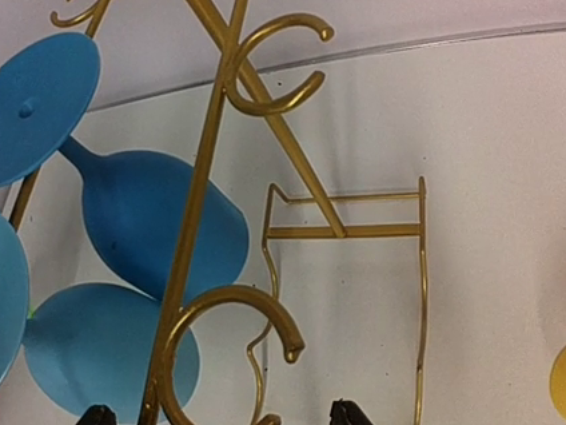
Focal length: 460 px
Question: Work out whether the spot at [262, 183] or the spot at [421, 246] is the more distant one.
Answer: The spot at [262, 183] is further away.

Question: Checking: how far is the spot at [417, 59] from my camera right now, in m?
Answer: Maybe 0.524m.

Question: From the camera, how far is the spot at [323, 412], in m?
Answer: 0.389m, roughly.

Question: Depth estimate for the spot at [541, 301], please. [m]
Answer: About 0.365m.

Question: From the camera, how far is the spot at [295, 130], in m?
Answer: About 0.540m from the camera.

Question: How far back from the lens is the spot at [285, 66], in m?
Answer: Maybe 0.599m.

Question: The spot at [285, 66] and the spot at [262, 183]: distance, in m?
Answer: Around 0.183m, point to point.

